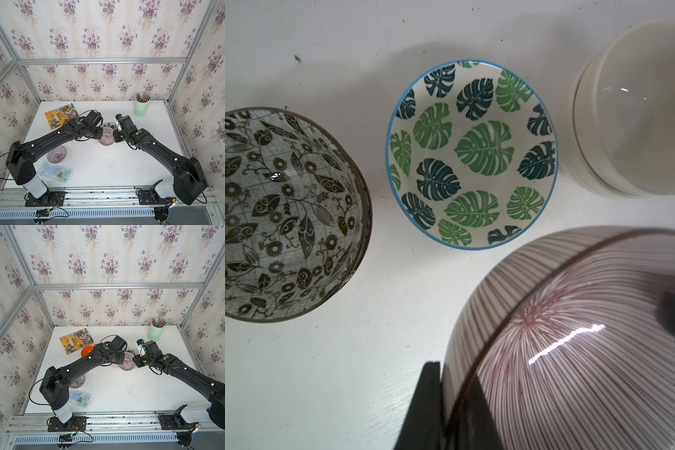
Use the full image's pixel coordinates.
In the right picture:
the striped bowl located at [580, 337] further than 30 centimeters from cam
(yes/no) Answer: no
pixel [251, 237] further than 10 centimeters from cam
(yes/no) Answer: yes
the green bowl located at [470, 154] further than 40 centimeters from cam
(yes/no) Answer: no
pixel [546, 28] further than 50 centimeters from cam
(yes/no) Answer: no
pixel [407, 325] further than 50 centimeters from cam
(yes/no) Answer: no
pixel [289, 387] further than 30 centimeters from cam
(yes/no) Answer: no
